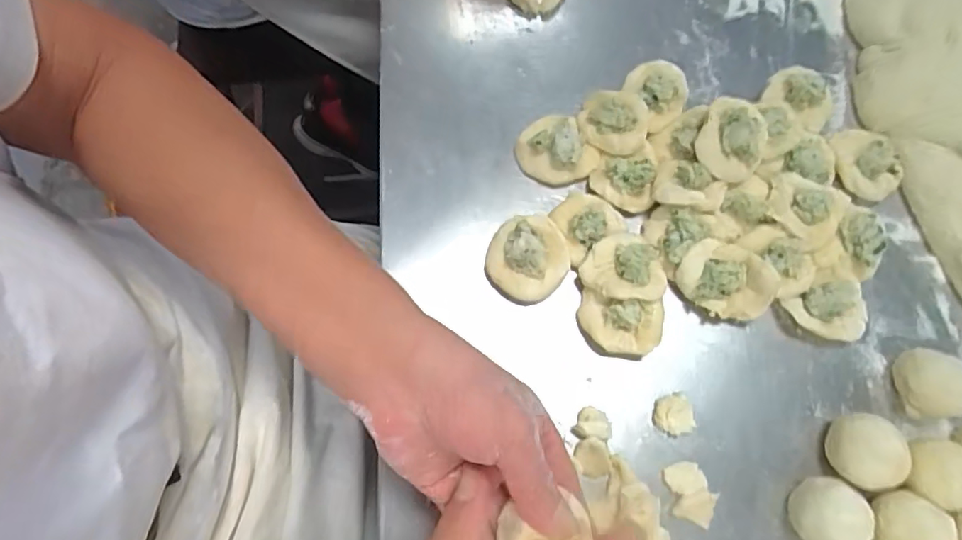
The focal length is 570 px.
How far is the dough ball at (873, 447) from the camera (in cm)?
37.3
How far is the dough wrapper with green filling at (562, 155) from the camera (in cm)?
43.2
